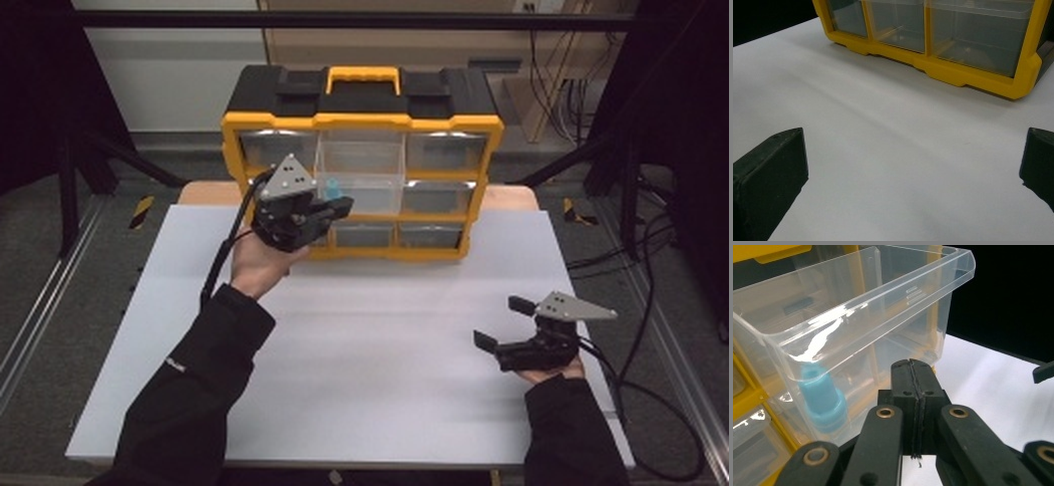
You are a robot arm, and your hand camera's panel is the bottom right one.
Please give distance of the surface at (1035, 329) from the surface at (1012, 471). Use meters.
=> Around 1.289 meters, point to point.
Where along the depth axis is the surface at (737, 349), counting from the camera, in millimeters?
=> I'd estimate 134 millimeters.
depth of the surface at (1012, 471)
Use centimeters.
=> Looks like 5.1 centimeters.
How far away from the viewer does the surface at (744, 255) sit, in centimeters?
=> It's 11.9 centimeters away.
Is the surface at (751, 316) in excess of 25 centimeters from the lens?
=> No.
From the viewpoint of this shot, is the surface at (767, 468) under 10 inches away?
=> Yes.
